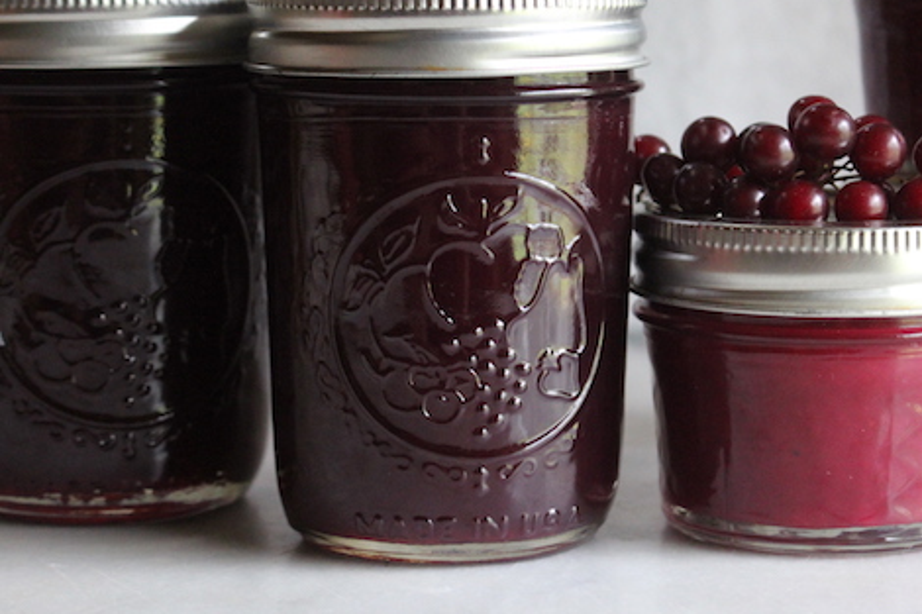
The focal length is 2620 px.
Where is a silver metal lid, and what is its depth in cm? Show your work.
Location: (446, 26)
Opposite edges: (257, 26), (642, 26)
Size in the image = 642 - 257 = 385 px
Physical size ≈ 6.9 cm
Depth = focal length * physical size / size in the image = 2620 * 6.9 / 385 = 47.0 cm
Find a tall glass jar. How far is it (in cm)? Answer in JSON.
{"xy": [446, 257], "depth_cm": 47.5}
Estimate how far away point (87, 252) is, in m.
0.501
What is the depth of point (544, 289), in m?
0.483
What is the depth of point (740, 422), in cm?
49.4
